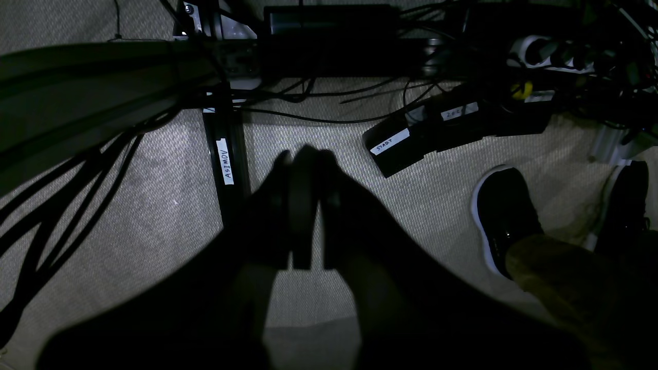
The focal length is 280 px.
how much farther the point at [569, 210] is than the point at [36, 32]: 6.4 inches
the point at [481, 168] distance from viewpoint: 20.5 inches
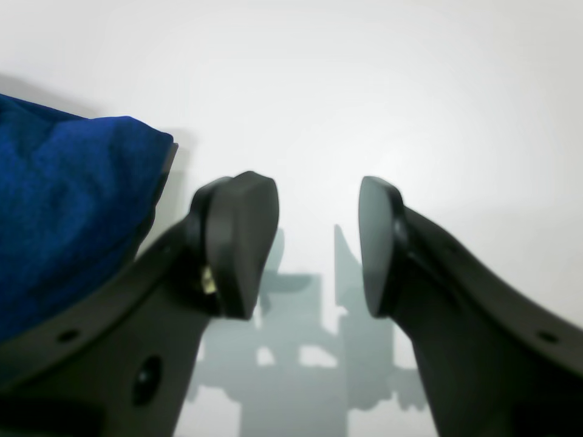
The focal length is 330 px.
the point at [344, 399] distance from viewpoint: 7.5 inches
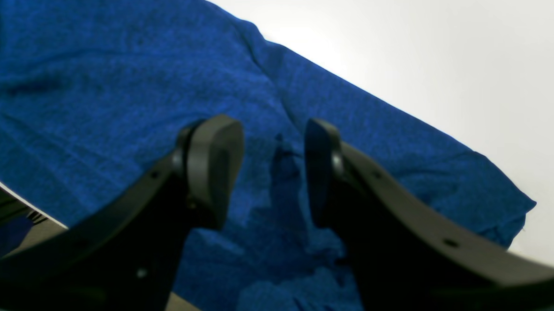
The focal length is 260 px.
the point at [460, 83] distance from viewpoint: 7.3 inches
